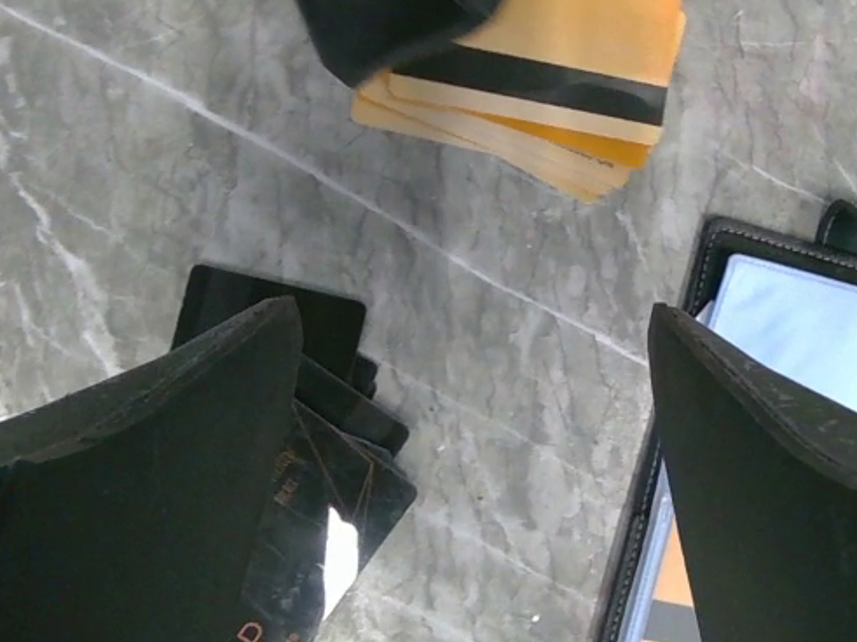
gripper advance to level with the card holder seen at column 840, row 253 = 0.075 meters
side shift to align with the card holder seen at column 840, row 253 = right: 0.120 meters
